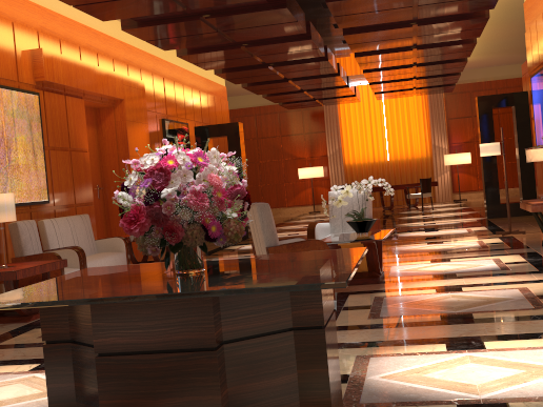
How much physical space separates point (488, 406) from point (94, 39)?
37.5ft

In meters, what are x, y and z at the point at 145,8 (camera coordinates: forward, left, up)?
(10.76, 1.46, 2.26)

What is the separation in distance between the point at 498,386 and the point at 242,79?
1466 centimetres

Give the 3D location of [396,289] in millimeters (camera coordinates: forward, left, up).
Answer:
(9095, -1194, -831)

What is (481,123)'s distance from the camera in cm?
1927

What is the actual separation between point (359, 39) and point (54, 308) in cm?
1144

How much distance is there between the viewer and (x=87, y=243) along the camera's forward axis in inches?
488

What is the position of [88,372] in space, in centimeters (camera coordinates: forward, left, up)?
(412, 82, -76)

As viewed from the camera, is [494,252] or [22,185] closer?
[22,185]

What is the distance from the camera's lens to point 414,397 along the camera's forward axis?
15.6 feet

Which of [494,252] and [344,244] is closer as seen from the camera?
[344,244]

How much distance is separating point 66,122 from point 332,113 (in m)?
18.8

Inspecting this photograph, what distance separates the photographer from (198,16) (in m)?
11.8

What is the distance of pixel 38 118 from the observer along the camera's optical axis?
11.9m

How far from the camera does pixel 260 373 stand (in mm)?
3989

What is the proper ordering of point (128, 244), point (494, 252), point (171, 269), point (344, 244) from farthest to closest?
1. point (128, 244)
2. point (494, 252)
3. point (344, 244)
4. point (171, 269)

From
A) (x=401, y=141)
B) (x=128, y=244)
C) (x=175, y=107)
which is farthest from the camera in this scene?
(x=401, y=141)

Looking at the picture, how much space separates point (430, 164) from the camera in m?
30.8

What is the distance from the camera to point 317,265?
4.26 m

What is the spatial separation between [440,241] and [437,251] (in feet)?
5.92

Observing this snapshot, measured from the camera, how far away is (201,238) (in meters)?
4.25

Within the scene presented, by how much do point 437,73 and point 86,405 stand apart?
18.5 meters

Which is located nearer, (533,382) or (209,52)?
(533,382)
